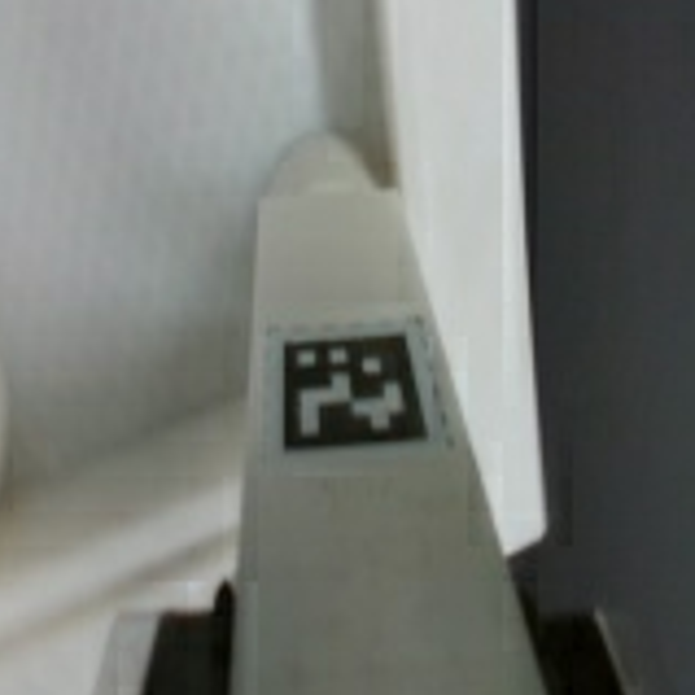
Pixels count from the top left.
point (177,277) camera range	7.1 inches
point (124,107) camera range	6.7 inches
point (483,417) camera range	6.7 inches
point (50,229) camera range	6.8 inches
point (251,220) camera range	7.1 inches
